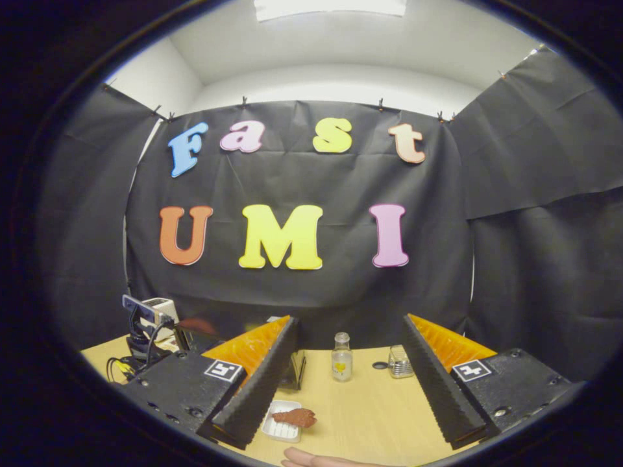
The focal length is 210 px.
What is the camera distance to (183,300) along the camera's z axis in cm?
81.7

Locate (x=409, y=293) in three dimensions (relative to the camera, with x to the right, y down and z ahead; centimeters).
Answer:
(41.5, 29.8, 79.4)

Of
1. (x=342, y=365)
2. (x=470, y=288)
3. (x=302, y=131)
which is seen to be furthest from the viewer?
(x=302, y=131)

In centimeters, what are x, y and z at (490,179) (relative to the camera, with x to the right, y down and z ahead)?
(77.6, -28.5, 63.9)

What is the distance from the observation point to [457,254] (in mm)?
777

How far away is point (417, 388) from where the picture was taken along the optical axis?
363mm

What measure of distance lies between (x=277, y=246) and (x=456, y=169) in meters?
0.995

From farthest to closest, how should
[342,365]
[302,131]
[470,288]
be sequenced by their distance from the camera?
[302,131]
[470,288]
[342,365]

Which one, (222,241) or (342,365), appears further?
(222,241)

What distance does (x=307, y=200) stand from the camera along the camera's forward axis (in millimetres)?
906

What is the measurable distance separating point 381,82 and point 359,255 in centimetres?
160.9

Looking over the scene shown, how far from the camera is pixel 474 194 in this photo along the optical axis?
747 mm

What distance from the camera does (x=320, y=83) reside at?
1.116 m

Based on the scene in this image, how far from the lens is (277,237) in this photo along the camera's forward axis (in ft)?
2.895

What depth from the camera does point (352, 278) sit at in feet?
2.710

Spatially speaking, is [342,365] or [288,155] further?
[288,155]

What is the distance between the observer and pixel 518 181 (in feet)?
1.554

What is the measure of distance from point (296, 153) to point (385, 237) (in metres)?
0.615

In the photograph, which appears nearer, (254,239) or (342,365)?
(342,365)

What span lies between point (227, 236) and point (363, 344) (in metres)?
0.805

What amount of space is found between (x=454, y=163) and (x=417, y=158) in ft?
0.734

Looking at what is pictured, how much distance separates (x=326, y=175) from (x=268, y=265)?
0.518m

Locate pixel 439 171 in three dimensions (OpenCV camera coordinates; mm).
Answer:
(635, -370, 873)
